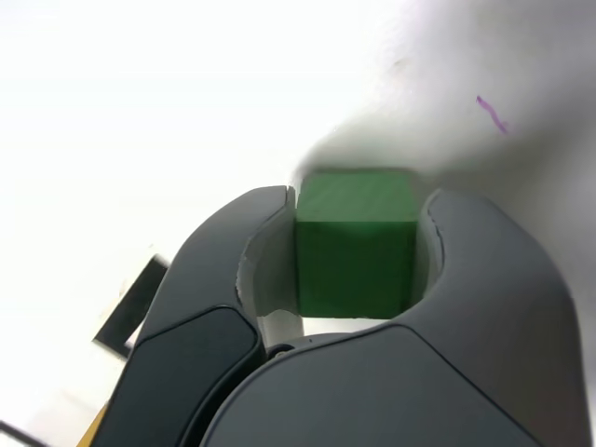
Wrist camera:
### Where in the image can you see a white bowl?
White bowl not visible.

### How far does the camera sit from the spot at <114, 145> (centimetres)? No need to be exact. Write numbers in words.
Eighteen centimetres.

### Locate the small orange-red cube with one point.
Not in frame.

